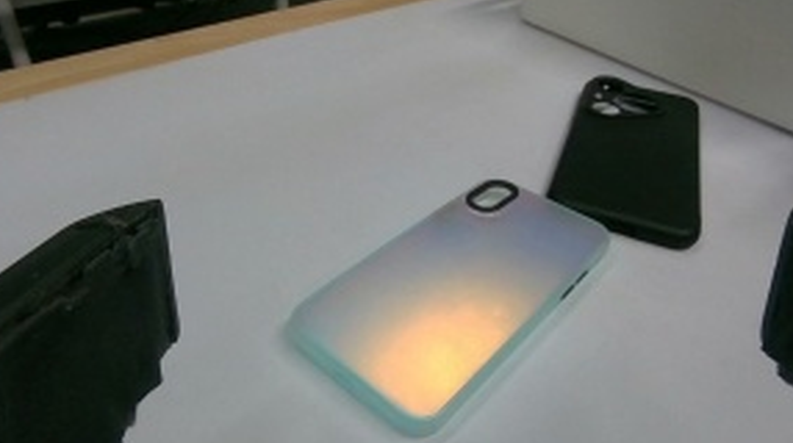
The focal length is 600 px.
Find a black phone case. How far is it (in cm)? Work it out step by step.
Position in the image: (628, 167)
Edges: (567, 141), (698, 178)
Size in the image = sqrt((698 - 567)**2 + (178 - 141)**2) = 136 px
True size ~ 7.4 cm
Depth = focal length * true size / size in the image = 600 * 7.4 / 136 = 32.6 cm
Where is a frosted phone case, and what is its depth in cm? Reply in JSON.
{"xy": [411, 325], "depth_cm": 24.5}
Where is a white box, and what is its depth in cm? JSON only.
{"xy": [769, 20], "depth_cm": 37.5}
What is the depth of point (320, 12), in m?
0.582
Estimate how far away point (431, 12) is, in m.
0.543
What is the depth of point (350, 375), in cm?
22.5
